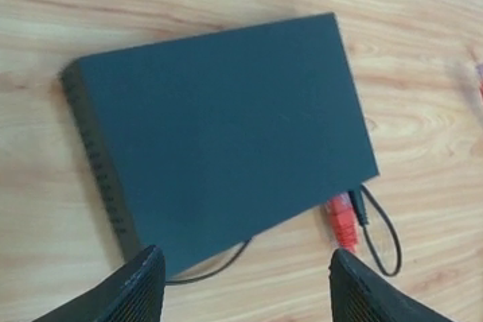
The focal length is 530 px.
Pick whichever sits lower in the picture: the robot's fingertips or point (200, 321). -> In the picture, point (200, 321) appears lower than the robot's fingertips.
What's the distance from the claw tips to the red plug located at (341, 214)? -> It's 16.5 centimeters.
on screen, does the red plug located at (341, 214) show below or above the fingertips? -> In the image, the red plug located at (341, 214) is above the fingertips.
